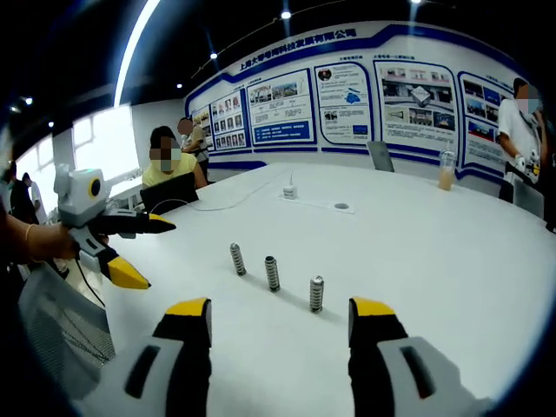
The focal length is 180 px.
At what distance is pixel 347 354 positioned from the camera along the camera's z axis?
146mm

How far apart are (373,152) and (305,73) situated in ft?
5.65

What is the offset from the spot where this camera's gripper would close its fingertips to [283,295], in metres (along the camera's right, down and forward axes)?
(0.000, 0.054, 0.117)

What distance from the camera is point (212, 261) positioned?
32.6 centimetres

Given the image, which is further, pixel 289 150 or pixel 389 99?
pixel 289 150

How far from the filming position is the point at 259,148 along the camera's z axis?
2.92 m

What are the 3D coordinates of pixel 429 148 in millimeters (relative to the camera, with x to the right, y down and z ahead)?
(1603, -720, 1385)

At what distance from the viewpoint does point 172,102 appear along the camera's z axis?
358.2 cm

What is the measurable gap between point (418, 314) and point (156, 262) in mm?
484

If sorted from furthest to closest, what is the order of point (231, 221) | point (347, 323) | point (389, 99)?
1. point (389, 99)
2. point (231, 221)
3. point (347, 323)

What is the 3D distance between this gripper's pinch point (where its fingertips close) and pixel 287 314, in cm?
11.0

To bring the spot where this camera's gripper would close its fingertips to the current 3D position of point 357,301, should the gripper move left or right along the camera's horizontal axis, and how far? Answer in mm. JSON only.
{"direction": "right", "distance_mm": 41}

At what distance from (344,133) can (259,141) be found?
1.45 m

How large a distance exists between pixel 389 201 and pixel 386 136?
5.445 ft

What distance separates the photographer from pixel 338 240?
1.162 ft

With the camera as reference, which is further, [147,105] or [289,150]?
[147,105]

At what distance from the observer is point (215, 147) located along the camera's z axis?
365.6 cm

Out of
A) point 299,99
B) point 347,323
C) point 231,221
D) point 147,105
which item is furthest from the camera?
point 147,105

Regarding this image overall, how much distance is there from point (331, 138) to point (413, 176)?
1.54 meters

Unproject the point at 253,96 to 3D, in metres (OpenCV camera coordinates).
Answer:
(-0.451, -1.920, 2.504)

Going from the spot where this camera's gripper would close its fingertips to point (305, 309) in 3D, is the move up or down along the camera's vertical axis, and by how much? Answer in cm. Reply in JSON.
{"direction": "down", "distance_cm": 6.3}

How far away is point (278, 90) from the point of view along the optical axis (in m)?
2.21

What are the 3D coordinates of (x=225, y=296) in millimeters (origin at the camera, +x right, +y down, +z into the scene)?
(-83, 123, 246)

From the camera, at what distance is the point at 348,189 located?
0.63m

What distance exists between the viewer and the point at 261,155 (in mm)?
2967

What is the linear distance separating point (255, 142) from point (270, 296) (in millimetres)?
3008

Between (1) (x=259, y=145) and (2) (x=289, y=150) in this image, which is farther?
(1) (x=259, y=145)
